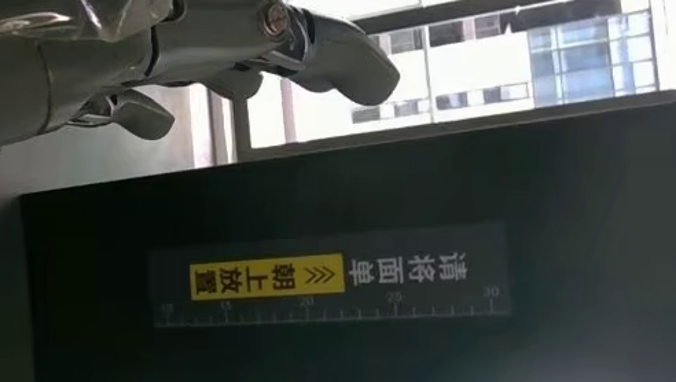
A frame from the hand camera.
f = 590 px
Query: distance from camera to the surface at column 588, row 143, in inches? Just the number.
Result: 12.0
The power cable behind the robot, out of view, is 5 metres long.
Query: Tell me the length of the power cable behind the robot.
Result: The power cable is 5 metres long.
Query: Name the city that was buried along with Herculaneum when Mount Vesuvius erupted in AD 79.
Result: Pompeii was buried along with Herculaneum in that eruption.
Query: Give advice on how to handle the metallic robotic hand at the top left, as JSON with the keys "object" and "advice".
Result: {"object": "metallic robotic hand", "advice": "Keep clear of its finger joints while it is powered, and avoid forcing the fingers to bend."}
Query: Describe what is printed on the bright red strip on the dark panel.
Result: The strip is yellow rather than red, and it has black Chinese characters and chevrons on it.
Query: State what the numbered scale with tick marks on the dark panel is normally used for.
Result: It is normally used for measuring length.
